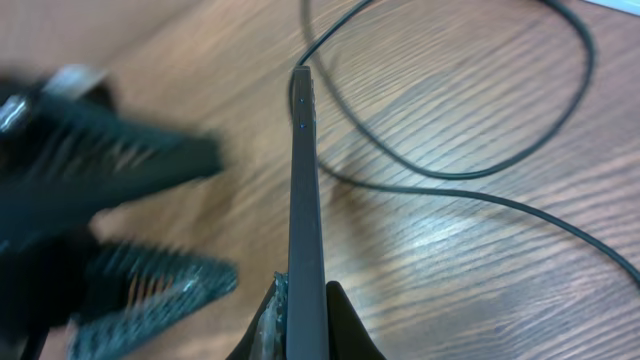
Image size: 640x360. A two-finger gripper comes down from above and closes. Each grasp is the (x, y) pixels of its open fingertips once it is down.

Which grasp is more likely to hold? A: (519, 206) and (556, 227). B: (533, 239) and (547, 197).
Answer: B

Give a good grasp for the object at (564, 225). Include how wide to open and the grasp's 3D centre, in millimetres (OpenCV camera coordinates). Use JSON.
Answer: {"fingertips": [[541, 239], [557, 203]], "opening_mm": 27, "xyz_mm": [157, 29, 218]}

